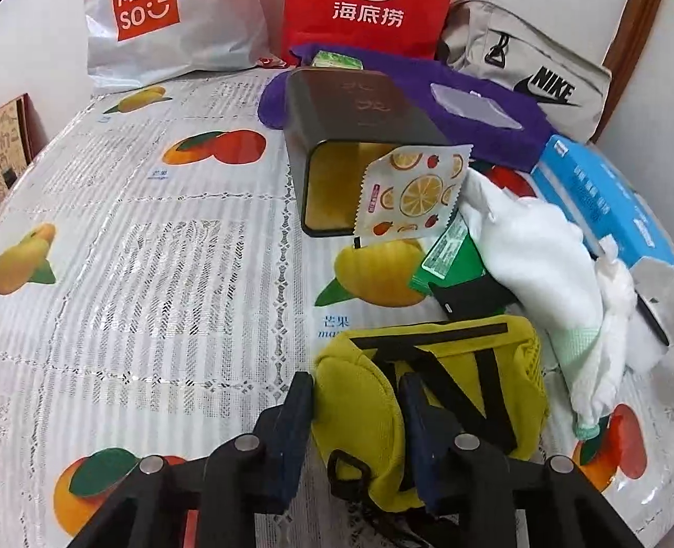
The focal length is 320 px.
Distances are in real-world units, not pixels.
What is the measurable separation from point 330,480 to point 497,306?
0.121 metres

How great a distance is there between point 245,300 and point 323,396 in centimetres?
6.3

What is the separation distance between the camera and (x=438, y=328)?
5.09 inches

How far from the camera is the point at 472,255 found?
18.0cm

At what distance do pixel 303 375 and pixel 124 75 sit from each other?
1.445ft

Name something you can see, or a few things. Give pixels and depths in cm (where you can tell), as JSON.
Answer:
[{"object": "black tin", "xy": [355, 125], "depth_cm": 14.6}, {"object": "yellow mesh pouch", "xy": [465, 356]}, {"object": "fruit-print sachet", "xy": [414, 191], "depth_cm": 16.0}, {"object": "fruit-print tablecloth", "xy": [149, 251], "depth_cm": 16.1}]

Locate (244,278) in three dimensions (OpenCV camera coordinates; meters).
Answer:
(-0.046, 0.002, 0.157)

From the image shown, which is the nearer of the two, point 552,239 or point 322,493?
point 322,493

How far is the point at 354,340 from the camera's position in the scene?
12.2 centimetres

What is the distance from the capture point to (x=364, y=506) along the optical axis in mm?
98

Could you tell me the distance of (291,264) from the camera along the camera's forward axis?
0.545 ft

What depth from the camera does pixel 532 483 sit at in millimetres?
56

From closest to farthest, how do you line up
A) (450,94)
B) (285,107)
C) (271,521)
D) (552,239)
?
(271,521) < (552,239) < (285,107) < (450,94)

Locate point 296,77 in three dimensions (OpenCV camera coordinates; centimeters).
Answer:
(-2.9, -13.4, 19.0)

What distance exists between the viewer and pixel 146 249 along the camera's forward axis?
16.1 centimetres

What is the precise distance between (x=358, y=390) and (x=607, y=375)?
117 millimetres

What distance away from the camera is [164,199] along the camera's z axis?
18.7 centimetres

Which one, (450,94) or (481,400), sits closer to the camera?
(481,400)
